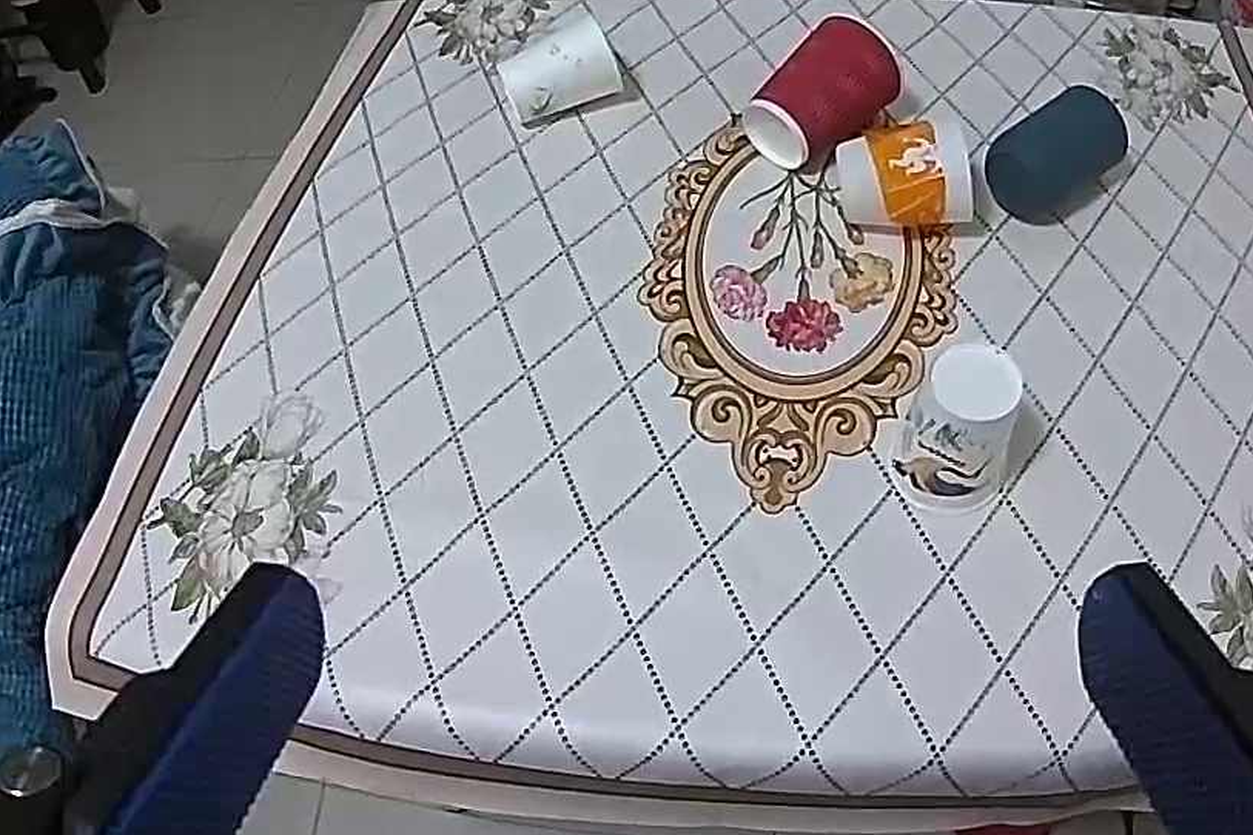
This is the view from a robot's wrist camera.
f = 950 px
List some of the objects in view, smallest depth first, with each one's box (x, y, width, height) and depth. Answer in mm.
1. white mug: [892, 342, 133, 166]; 498 mm
2. white paper cup: [834, 114, 143, 116]; 630 mm
3. dark blue cup: [983, 85, 145, 135]; 652 mm
4. red paper cup: [743, 15, 159, 154]; 699 mm
5. white paper cup: [496, 6, 128, 117]; 747 mm

